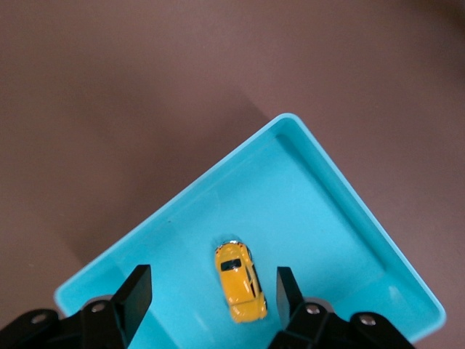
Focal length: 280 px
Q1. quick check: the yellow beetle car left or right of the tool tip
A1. Right.

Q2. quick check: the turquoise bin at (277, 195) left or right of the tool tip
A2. Right.

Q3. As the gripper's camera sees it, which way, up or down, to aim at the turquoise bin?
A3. Up.

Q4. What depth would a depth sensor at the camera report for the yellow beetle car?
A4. 33.6 cm.

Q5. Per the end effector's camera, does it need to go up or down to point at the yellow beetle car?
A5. Down.

